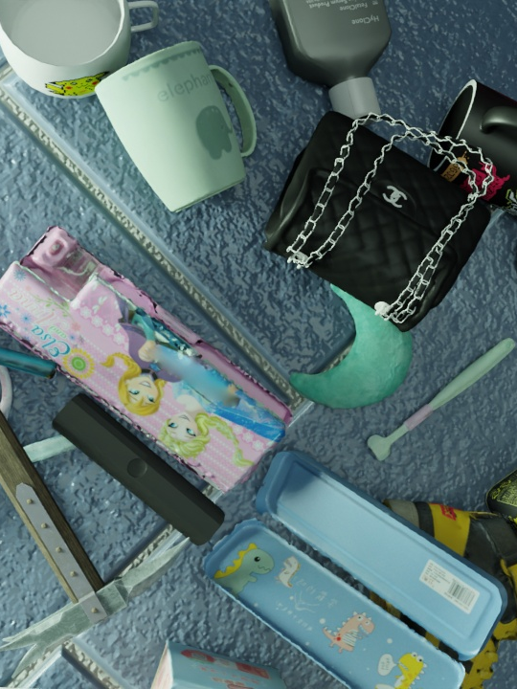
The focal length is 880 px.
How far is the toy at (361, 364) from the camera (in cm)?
70.3
